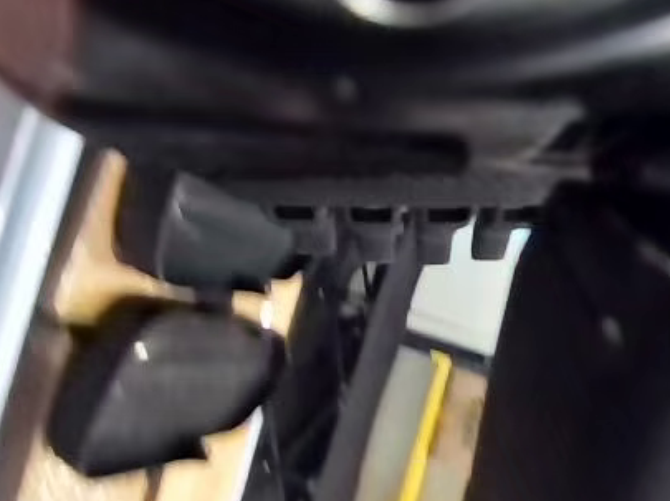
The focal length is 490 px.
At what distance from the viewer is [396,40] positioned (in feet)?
0.154

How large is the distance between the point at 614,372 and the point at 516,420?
0.056 ft

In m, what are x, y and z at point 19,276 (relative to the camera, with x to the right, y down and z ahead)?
(-0.208, 0.020, 0.366)

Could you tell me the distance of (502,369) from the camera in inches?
2.49

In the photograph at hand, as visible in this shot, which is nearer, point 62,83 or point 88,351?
point 62,83

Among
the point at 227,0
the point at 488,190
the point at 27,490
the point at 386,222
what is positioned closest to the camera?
the point at 227,0

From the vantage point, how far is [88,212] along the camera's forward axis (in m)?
0.392

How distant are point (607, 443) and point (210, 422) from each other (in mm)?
538

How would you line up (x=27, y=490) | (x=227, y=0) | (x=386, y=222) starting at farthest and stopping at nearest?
(x=27, y=490), (x=386, y=222), (x=227, y=0)

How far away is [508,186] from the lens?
65 millimetres

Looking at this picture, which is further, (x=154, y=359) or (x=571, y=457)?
(x=154, y=359)

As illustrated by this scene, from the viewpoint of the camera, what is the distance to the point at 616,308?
4.4 centimetres

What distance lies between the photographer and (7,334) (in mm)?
367

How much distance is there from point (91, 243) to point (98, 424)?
0.136m

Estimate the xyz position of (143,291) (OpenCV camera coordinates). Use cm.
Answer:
(-15.9, 3.7, 44.5)

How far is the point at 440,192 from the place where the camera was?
0.071 m

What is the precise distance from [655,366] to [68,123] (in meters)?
0.066

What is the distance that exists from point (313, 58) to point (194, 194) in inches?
15.93

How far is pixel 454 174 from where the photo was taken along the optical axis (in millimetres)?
62

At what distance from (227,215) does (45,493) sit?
0.265m

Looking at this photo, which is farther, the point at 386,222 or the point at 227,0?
the point at 386,222

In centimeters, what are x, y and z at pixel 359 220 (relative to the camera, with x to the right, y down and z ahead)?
(0.6, -0.7, 11.5)

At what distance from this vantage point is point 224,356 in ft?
1.728
